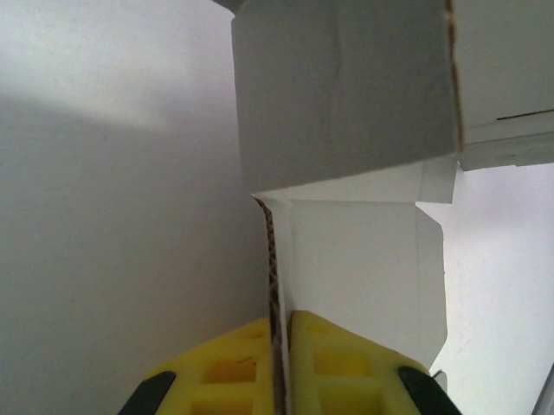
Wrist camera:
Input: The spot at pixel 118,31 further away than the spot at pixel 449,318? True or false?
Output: False.
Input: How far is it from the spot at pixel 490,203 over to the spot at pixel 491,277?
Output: 65 mm.
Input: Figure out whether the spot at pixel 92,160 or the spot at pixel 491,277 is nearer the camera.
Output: The spot at pixel 92,160.
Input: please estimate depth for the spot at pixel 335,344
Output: 72 mm.
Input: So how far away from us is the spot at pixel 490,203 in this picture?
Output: 300 mm.
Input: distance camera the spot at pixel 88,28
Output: 76 mm.
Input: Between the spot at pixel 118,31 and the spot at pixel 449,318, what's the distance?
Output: 243 mm.
